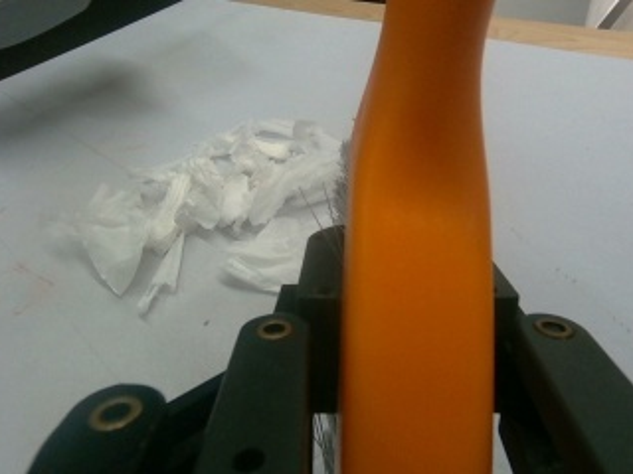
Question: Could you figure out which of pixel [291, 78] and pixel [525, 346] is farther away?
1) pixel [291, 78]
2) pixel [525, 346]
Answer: 1

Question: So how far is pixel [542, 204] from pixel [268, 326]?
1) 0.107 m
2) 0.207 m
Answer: 2

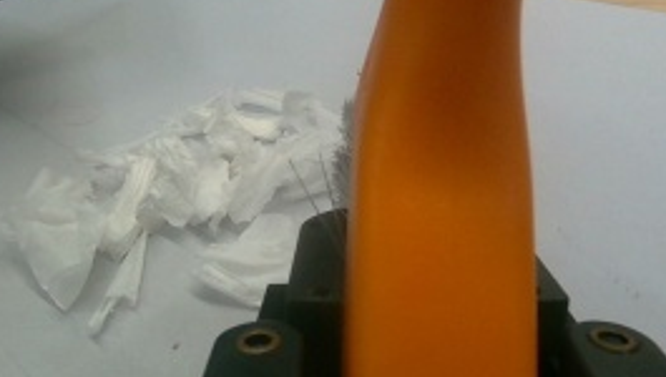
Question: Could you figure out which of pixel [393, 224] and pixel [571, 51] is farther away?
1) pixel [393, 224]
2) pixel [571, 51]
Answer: 2

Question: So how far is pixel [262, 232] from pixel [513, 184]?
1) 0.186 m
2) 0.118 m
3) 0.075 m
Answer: 1

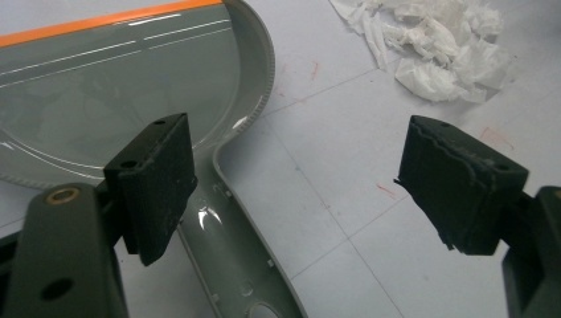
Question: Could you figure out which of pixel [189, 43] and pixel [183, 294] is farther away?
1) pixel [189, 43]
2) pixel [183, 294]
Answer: 1

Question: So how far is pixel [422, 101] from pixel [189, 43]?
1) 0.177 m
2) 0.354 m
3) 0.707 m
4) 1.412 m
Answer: 1

